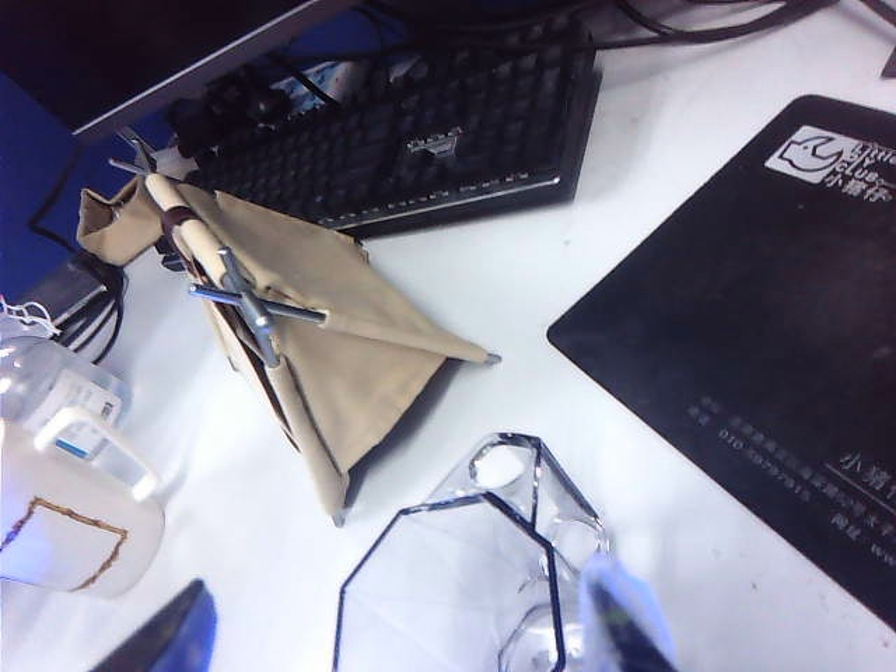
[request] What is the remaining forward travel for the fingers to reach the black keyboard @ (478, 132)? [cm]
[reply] roughly 37.7 cm
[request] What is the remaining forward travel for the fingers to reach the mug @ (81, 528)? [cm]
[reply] roughly 19.5 cm
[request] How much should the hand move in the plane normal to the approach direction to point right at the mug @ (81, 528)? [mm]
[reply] left: 216 mm and down: 214 mm
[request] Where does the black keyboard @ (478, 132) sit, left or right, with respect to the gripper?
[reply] right
